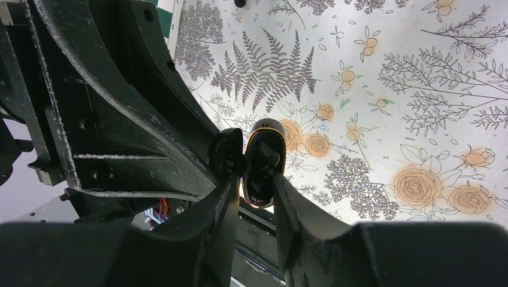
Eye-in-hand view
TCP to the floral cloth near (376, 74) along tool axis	13 centimeters
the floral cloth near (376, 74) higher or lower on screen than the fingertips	higher
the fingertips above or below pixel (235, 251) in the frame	above
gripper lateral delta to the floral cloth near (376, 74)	12 centimeters right
